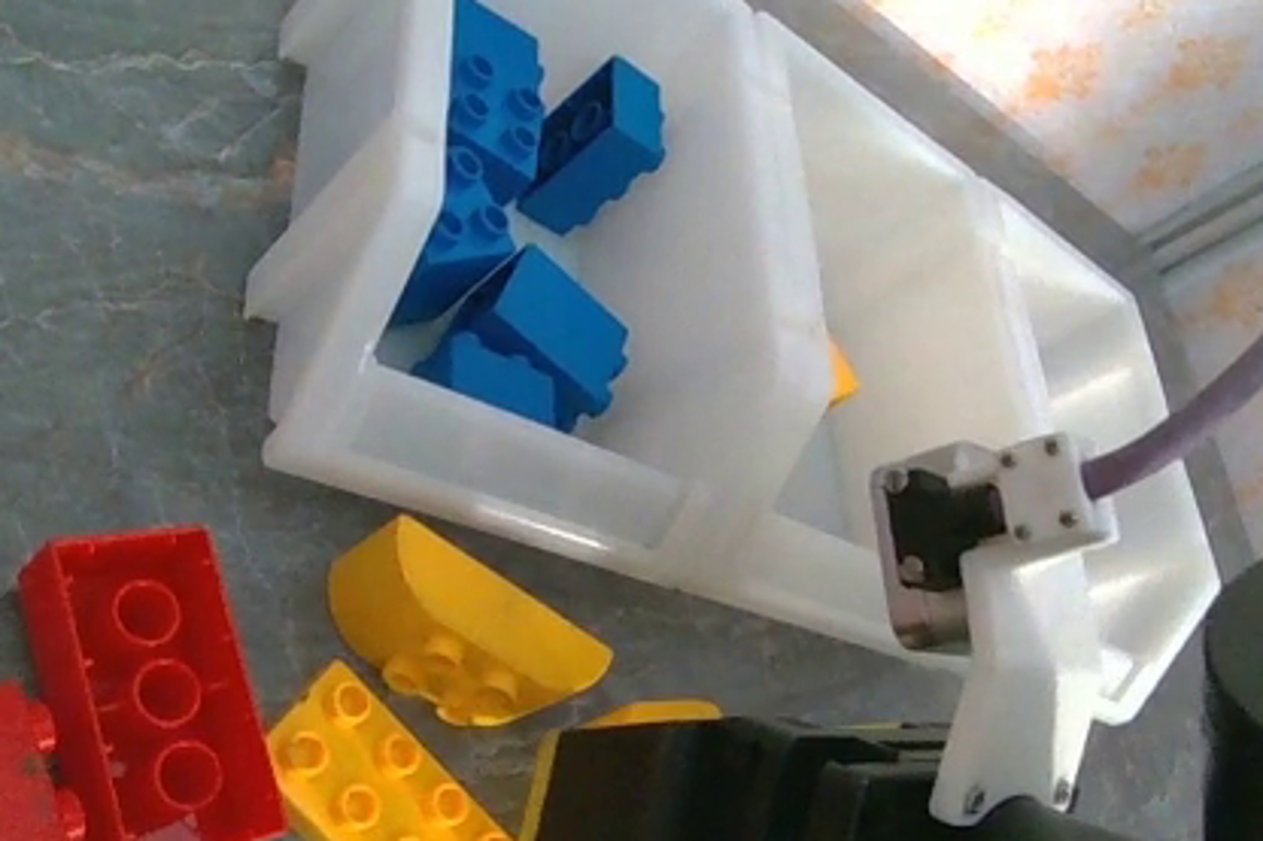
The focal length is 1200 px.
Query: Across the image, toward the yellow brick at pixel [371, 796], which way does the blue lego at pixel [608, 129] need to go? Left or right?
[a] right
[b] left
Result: [b] left
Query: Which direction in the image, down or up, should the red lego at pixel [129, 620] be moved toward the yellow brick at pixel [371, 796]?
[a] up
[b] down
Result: [b] down
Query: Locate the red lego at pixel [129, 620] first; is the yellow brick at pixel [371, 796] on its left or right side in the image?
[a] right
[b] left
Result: [a] right
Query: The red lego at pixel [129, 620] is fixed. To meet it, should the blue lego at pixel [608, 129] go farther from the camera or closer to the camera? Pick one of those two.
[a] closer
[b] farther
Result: [a] closer
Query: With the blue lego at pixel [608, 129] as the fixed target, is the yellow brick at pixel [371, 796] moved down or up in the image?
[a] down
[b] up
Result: [b] up
